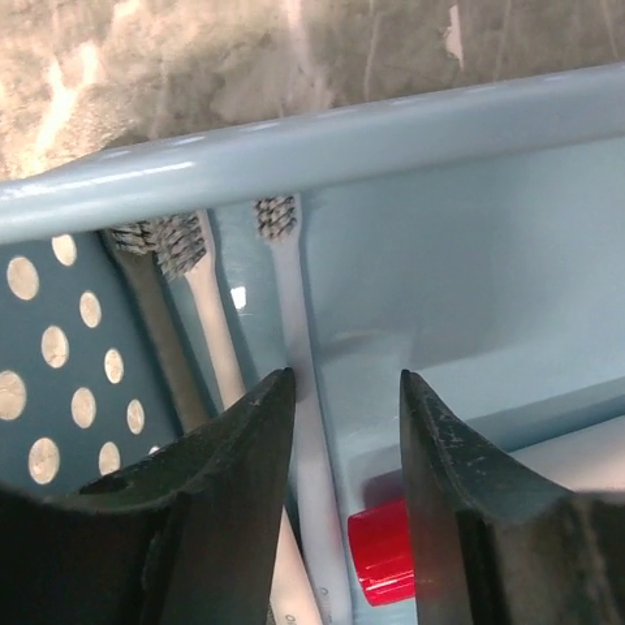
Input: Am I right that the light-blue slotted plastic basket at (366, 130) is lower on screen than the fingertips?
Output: No.
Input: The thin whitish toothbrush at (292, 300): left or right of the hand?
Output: Left.
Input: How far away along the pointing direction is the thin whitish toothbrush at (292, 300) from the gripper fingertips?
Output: 1.3 centimeters.
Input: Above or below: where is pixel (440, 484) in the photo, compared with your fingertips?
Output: Below.
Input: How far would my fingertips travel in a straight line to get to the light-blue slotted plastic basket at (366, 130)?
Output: 10.0 centimeters.
